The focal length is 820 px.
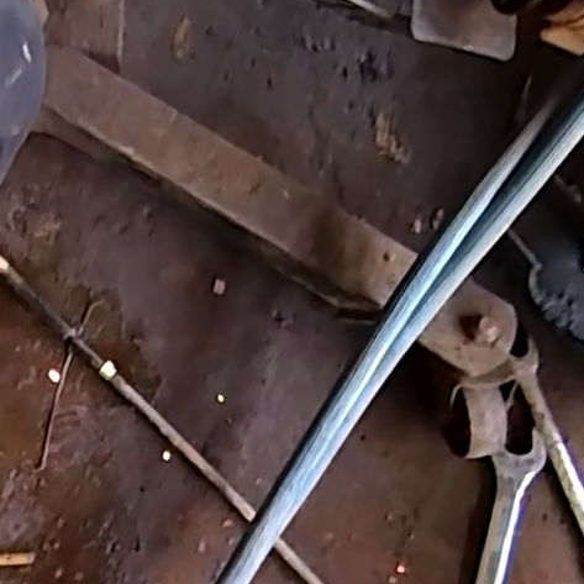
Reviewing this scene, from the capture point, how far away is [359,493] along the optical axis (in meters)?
0.635

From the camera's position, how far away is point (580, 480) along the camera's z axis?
66.0cm

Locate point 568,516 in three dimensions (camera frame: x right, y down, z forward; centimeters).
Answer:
(20.6, 17.0, 65.8)

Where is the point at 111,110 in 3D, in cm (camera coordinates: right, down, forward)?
(-13.1, -13.2, 58.0)

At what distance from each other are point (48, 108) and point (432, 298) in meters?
0.301

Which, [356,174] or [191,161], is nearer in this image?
[191,161]

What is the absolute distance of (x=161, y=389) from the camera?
0.622 m

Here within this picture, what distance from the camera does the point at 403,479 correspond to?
2.107 feet

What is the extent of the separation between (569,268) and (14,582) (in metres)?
0.484

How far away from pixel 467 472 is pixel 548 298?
148 mm

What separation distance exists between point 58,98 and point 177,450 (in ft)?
0.906

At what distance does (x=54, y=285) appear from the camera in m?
0.618

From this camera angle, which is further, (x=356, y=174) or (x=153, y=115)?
(x=356, y=174)

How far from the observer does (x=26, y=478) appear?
59.1cm

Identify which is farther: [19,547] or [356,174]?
[356,174]

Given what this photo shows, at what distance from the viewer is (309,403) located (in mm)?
646

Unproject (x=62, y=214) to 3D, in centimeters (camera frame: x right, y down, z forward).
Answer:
(-18.3, -6.2, 63.0)

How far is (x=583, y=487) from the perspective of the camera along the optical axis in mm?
658

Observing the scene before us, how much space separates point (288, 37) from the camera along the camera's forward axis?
0.669 metres

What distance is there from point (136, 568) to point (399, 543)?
19.8 cm

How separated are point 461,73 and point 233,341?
0.928ft
